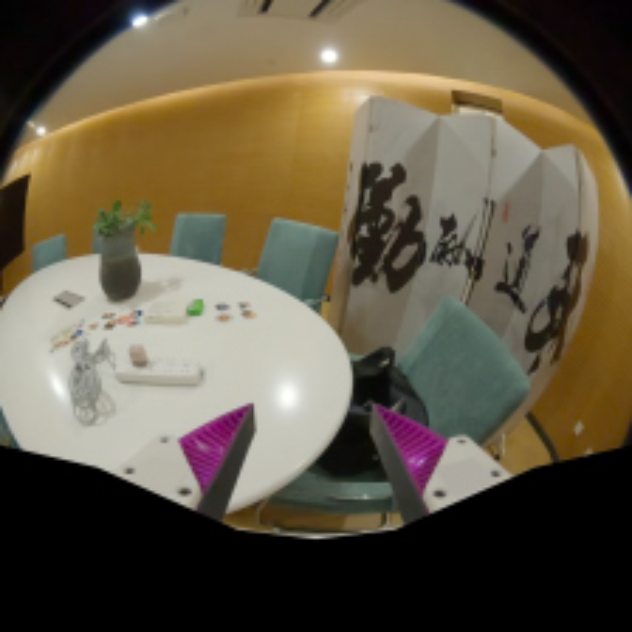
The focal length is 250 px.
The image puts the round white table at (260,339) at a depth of 27.2 inches.
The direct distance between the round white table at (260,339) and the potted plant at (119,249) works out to 25.5 inches.
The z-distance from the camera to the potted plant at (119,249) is 26.2 inches.
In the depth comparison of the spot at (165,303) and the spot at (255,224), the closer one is the spot at (165,303).
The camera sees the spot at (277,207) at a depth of 99.1 inches.
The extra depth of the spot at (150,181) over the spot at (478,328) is 68.2 inches.
